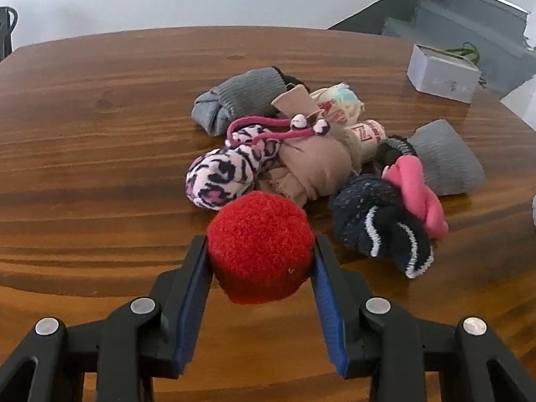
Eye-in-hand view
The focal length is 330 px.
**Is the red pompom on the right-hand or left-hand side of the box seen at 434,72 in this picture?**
Left.

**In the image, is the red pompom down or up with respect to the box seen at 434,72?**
Down.

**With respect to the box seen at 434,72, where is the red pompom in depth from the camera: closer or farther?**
Closer.

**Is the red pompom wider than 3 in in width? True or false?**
False.

